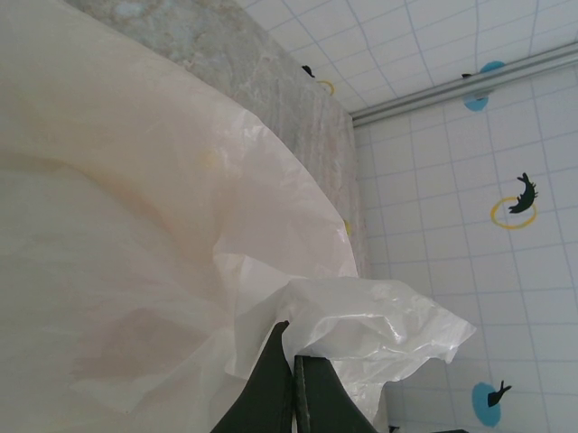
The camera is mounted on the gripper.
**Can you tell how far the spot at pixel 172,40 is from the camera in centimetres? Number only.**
35.4

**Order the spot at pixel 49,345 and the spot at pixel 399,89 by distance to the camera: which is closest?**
spot at pixel 49,345

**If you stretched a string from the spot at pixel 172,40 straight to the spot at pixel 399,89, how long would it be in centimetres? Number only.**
57.9

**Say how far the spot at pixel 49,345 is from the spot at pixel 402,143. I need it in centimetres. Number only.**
80.2

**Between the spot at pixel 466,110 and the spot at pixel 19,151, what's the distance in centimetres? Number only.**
82.0

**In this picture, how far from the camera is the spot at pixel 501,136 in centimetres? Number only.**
73.8

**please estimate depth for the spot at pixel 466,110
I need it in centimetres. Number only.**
77.7

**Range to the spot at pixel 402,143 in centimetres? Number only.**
84.0

